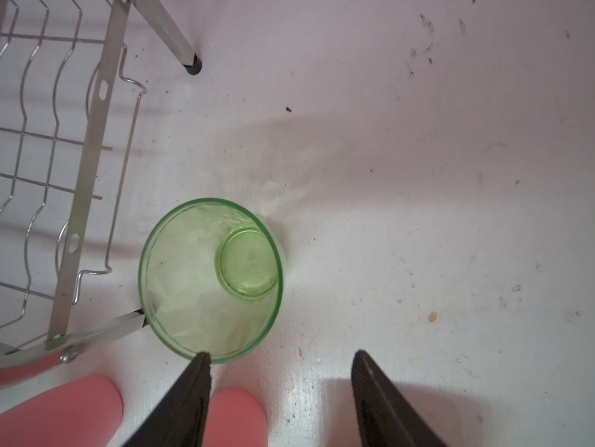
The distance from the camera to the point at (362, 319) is 213 mm.
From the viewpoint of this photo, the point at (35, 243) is 237 mm away.
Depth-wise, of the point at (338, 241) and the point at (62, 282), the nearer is the point at (62, 282).
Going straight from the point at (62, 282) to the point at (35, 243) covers 151 mm.
